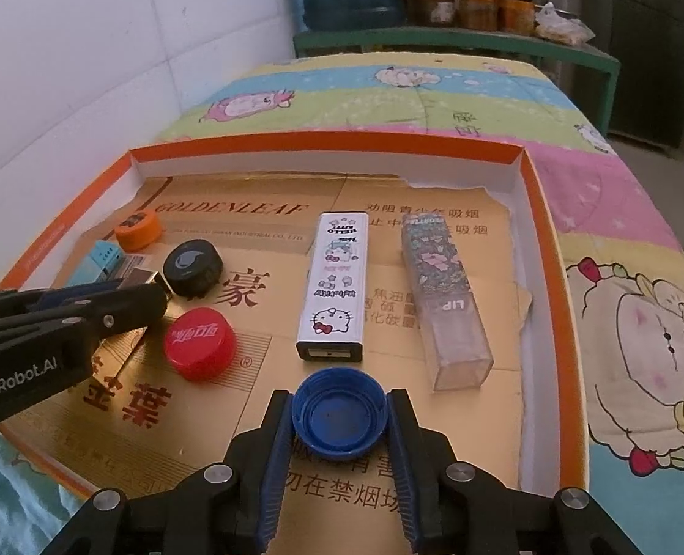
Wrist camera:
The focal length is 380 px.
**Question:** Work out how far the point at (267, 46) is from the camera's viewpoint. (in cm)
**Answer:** 67.1

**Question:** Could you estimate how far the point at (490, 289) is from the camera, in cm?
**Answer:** 16.0

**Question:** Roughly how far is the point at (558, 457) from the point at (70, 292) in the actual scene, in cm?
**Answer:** 20.1

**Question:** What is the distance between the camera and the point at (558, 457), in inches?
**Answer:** 3.6

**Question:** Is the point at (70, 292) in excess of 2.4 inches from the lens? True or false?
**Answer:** true

